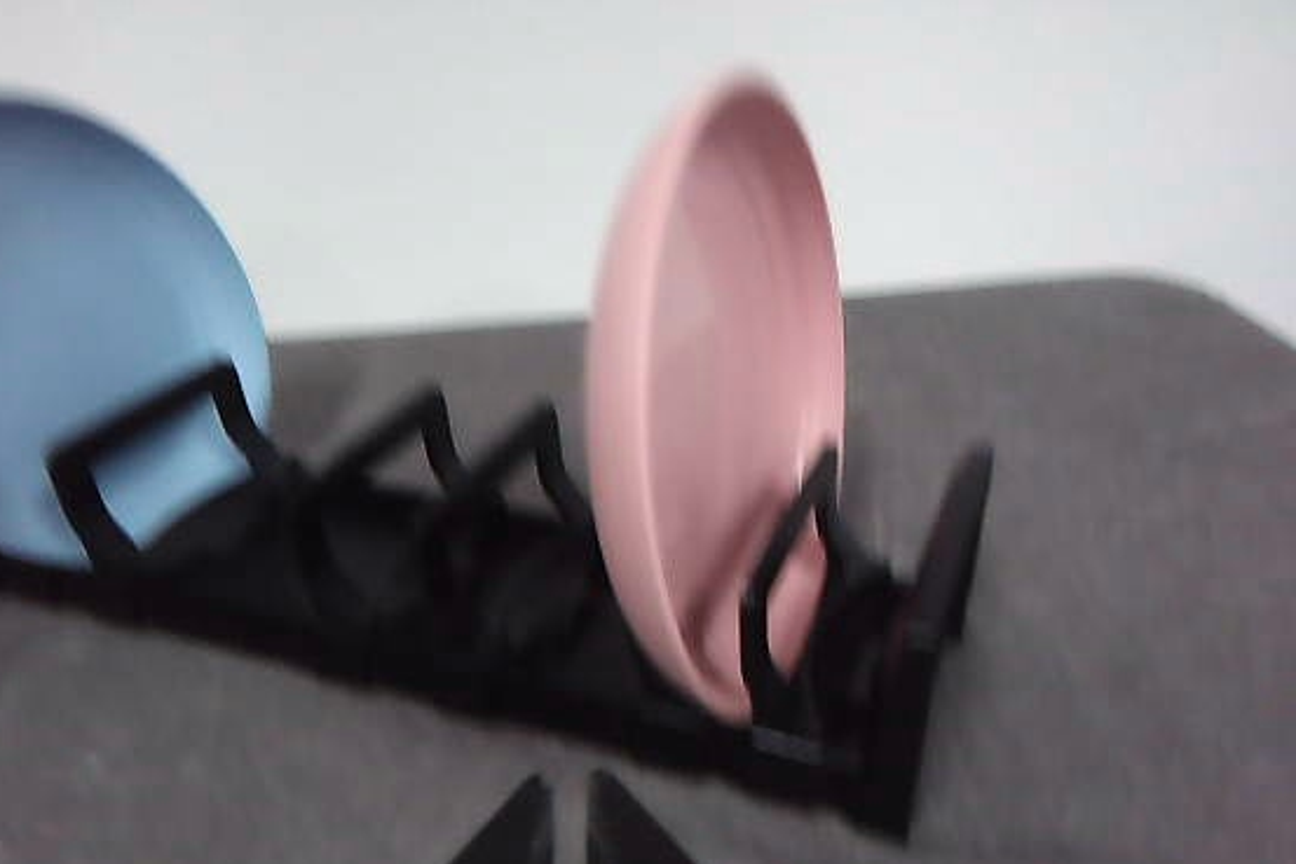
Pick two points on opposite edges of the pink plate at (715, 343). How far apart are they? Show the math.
True size ≈ 17.3 cm
Opposite edges: (714, 87), (714, 712)
Apparent size = 712 - 87 = 625 px
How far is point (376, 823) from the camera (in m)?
0.34
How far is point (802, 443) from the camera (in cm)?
42.2
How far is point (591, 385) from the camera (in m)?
0.27
